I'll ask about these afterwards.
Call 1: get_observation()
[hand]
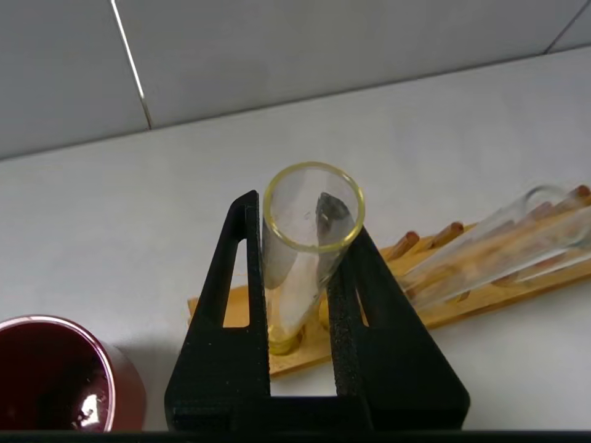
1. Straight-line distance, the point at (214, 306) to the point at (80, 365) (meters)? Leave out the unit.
0.207
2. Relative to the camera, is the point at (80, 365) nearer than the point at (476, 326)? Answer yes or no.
yes
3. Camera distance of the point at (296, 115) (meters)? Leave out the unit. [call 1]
0.360
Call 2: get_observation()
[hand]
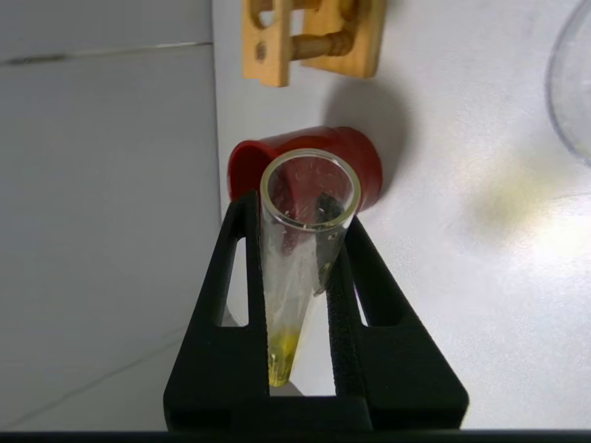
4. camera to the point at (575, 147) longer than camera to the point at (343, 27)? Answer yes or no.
no
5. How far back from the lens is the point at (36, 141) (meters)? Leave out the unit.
0.352
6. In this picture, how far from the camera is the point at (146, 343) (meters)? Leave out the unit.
0.559
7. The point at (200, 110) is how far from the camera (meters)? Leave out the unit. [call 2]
0.451
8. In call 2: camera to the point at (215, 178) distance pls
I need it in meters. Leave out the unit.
0.508
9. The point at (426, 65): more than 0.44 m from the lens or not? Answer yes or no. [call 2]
no
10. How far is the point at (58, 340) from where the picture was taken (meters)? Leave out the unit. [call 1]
0.200
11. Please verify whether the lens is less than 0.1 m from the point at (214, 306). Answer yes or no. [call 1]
yes
